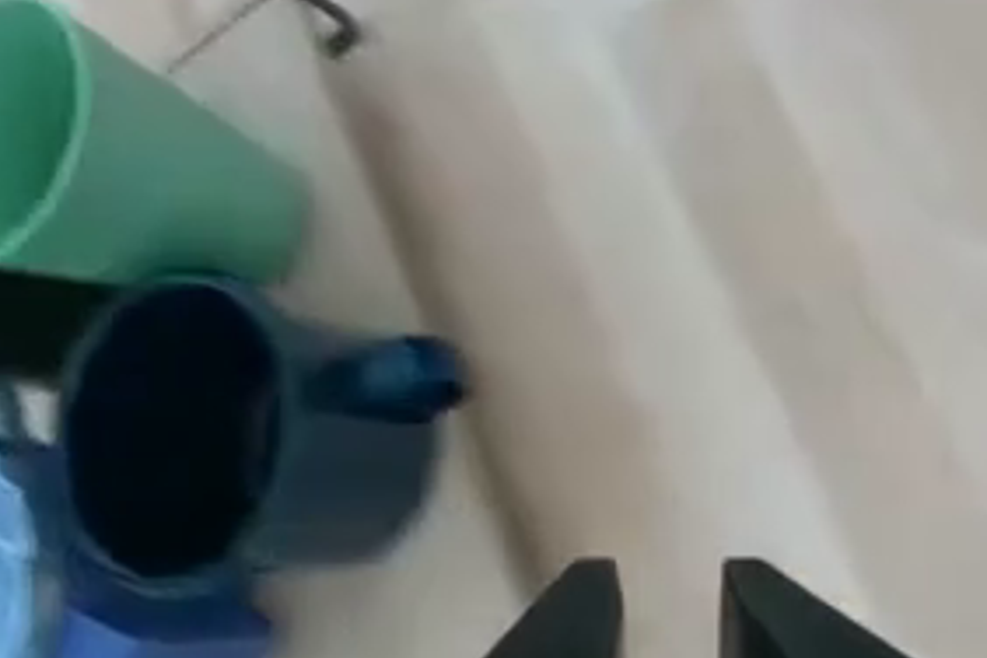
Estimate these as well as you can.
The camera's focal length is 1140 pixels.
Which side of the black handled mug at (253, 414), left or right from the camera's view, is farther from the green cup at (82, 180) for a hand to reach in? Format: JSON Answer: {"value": "right"}
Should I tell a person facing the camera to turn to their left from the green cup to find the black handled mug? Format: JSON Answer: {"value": "yes"}
